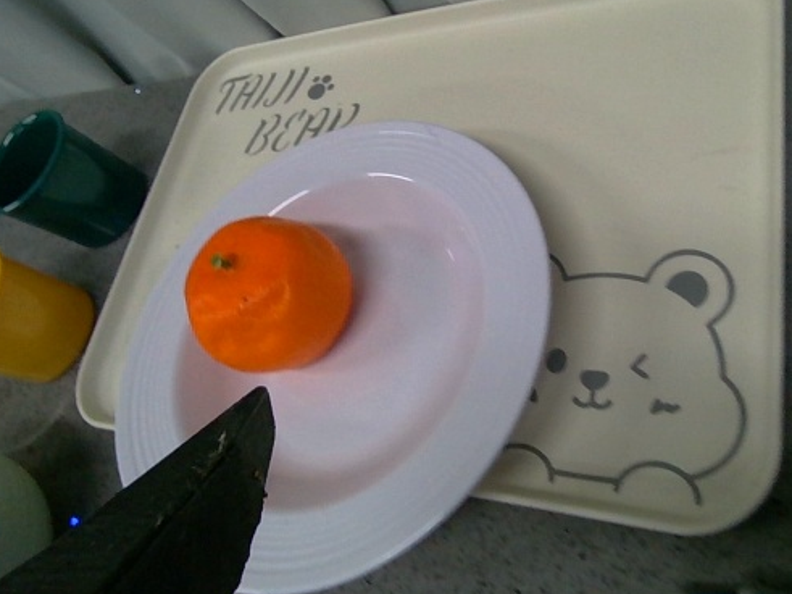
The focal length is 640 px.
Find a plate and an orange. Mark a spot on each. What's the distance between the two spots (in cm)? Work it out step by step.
Plate: at (392, 426), depth ≈ 29.4 cm
Orange: at (266, 292), depth ≈ 28.0 cm
Offset across the image ≈ 8.2 cm
Depth offset = 29.4 − 28.0 = 1.4 cm
Straight-line distance = √(offset across the image² + depth offset²) = √(8.2² + 1.4²) = 8.3 cm
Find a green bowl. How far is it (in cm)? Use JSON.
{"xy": [20, 531], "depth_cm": 31.8}
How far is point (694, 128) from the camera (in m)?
0.293
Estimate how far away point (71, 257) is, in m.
0.464
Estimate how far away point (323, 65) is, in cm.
42.7
